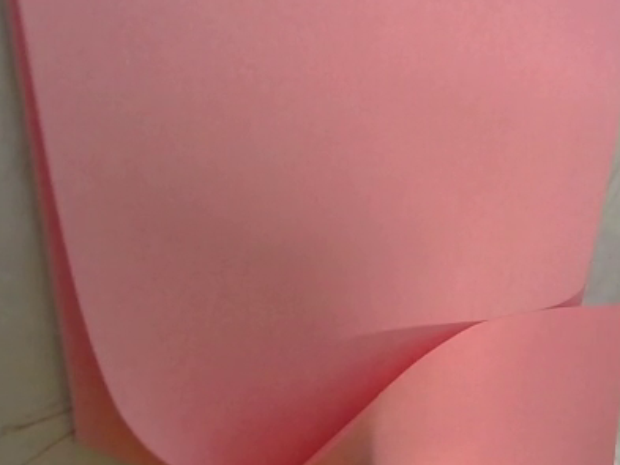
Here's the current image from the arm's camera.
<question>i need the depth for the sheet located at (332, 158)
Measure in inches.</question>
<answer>Maybe 2.7 inches.</answer>
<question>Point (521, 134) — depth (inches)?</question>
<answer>Its depth is about 3.6 inches.</answer>
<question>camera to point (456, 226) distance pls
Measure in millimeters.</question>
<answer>Estimated at 87 millimeters.</answer>
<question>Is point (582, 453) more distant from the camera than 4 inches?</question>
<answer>yep</answer>
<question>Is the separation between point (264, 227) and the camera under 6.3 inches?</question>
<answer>yep</answer>
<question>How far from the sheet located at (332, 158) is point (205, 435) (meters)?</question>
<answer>Straight line: 0.034 meters.</answer>
